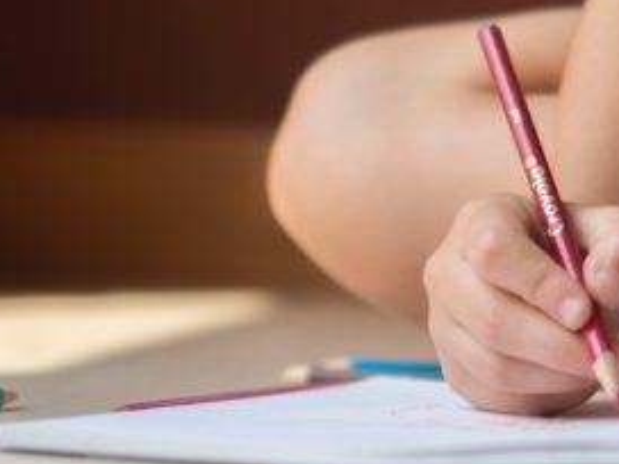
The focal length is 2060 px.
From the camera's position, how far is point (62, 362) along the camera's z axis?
3.72 feet

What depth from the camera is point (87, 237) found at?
1996 millimetres

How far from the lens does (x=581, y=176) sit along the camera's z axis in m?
0.91

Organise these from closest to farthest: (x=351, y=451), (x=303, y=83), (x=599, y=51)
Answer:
(x=351, y=451) < (x=599, y=51) < (x=303, y=83)

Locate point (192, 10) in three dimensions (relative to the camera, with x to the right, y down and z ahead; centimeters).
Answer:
(-12, -22, 204)

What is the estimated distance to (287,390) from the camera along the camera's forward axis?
84 cm

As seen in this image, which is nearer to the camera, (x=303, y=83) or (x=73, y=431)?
(x=73, y=431)

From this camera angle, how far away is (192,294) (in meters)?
1.71

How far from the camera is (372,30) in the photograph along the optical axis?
1.99 meters

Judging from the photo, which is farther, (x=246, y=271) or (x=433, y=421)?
(x=246, y=271)

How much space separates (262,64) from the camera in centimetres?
203

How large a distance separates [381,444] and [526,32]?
50cm

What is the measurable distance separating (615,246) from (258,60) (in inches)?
52.8

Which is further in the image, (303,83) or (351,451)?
(303,83)

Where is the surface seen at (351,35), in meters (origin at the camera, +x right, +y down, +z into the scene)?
(0.04, -0.19, 2.00)

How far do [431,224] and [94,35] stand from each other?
1.07 metres

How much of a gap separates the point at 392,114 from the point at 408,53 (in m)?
0.06

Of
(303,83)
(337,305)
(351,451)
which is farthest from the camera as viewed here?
(337,305)

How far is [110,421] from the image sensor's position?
70 centimetres

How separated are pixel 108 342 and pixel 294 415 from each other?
548 millimetres

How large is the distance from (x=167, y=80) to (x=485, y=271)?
1.35 m

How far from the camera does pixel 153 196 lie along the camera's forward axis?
6.52 ft

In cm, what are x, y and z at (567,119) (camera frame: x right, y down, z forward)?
(11, -5, 93)
